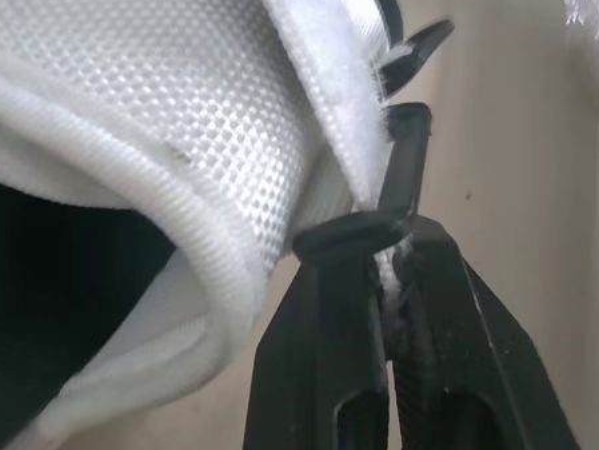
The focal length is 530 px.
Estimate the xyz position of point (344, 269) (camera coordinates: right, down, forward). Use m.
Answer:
(0.006, 0.006, 0.071)

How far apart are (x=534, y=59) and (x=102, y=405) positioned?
0.243 metres

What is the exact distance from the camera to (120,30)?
0.225 feet

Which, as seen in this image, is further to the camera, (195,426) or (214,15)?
(195,426)

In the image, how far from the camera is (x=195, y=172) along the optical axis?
0.065 m

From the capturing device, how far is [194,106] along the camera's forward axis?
0.067 m

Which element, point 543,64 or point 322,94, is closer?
point 322,94

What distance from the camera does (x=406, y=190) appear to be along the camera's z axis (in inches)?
2.88

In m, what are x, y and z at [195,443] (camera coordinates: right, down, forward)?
(-0.022, 0.046, 0.114)

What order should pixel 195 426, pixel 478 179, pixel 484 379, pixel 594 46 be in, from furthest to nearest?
pixel 594 46
pixel 478 179
pixel 195 426
pixel 484 379

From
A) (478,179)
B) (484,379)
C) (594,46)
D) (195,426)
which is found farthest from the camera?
(594,46)

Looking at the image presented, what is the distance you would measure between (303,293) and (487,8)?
0.733ft

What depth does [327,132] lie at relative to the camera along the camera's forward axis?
0.230 ft

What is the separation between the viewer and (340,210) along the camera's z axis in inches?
2.93

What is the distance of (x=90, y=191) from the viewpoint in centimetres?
6.7

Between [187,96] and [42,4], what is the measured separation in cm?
2.3

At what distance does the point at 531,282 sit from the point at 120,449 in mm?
139

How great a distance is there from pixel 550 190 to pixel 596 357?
0.218 ft

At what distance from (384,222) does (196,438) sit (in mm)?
74

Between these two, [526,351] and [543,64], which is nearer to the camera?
[526,351]

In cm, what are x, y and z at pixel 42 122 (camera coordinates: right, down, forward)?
(-3.0, -1.2, 6.2)

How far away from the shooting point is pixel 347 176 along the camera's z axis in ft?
0.240

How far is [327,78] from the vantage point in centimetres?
7.0
